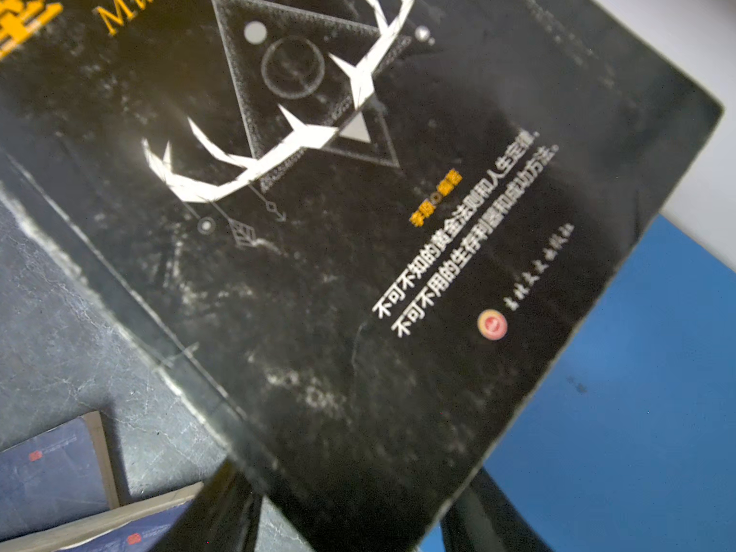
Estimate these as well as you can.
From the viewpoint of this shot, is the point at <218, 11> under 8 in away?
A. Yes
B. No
A.
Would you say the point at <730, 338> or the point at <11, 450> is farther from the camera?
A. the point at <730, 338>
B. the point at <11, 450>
B.
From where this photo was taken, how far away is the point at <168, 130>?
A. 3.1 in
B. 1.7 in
A.
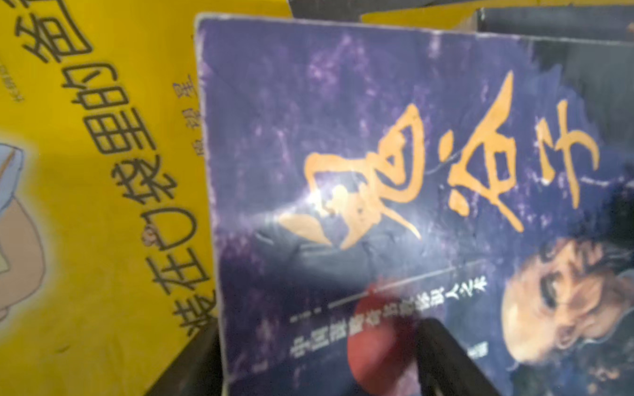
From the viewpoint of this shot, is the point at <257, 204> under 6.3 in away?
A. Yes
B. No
A.
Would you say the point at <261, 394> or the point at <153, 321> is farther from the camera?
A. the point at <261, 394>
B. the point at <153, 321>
B.
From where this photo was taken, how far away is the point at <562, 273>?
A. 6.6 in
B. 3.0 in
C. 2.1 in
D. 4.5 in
D.
